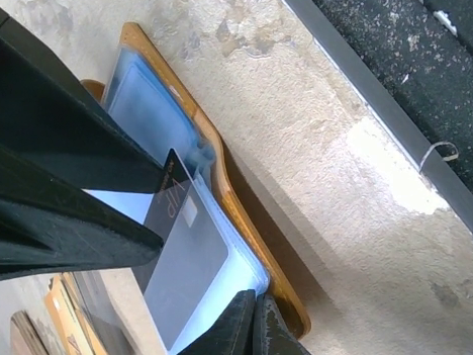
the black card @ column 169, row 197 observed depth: 18.1 cm
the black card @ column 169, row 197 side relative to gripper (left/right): left
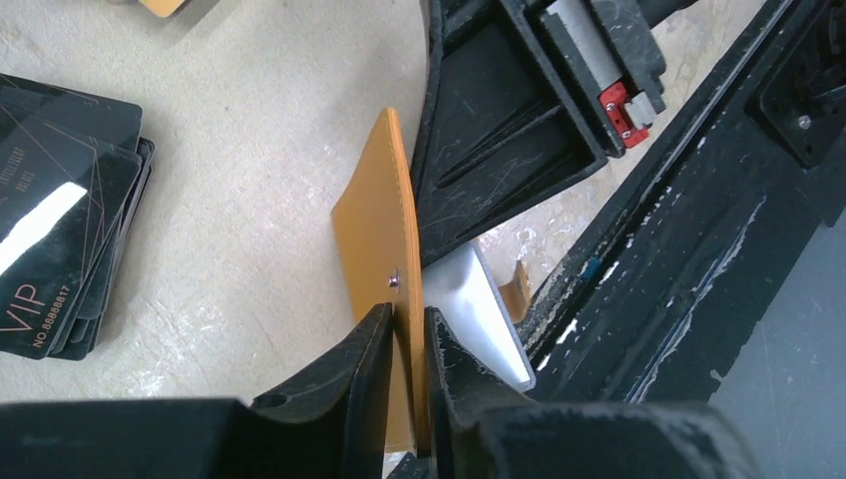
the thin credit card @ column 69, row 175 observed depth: 16.8 cm
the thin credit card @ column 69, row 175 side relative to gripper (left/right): left
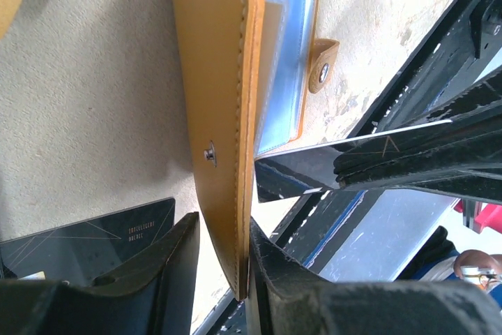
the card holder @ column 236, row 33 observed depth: 7.7 cm
